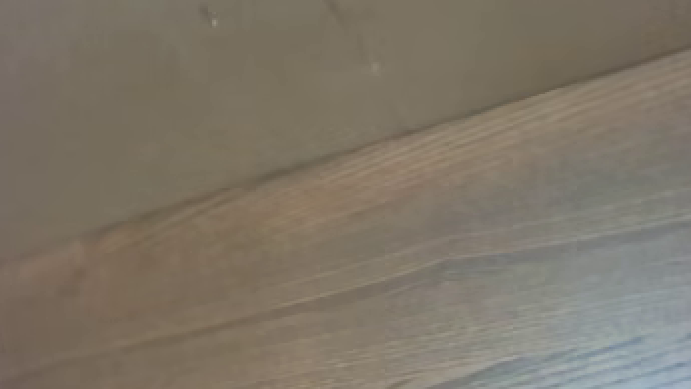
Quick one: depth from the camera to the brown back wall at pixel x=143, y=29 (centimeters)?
56.9 cm.
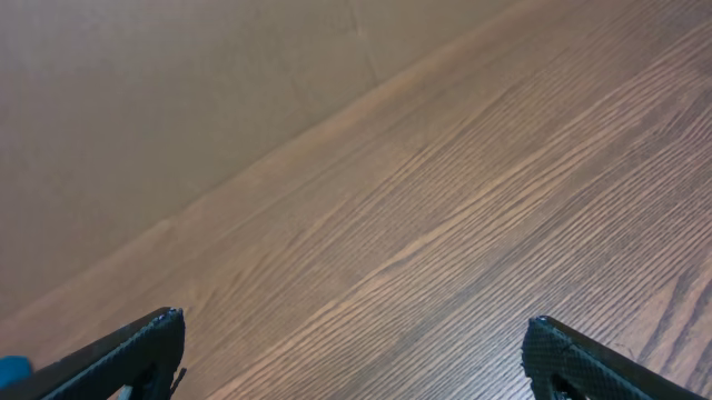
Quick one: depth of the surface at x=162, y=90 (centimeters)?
52.2 cm.
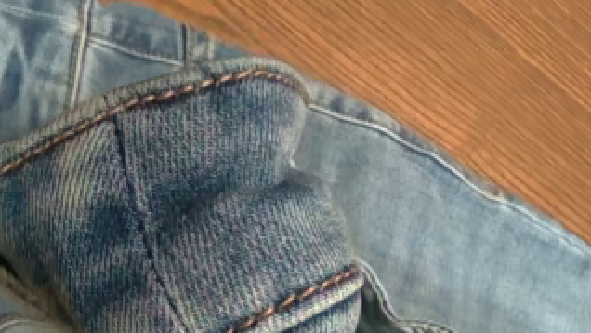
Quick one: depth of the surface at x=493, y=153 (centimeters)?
31.6 cm.
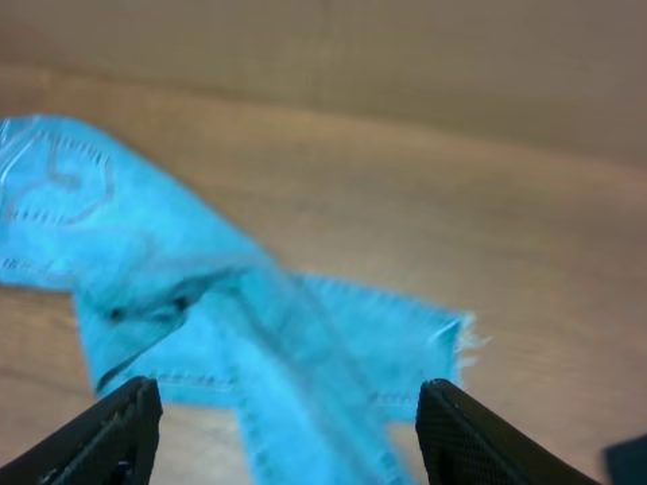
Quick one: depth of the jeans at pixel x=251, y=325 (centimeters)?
50.1 cm.
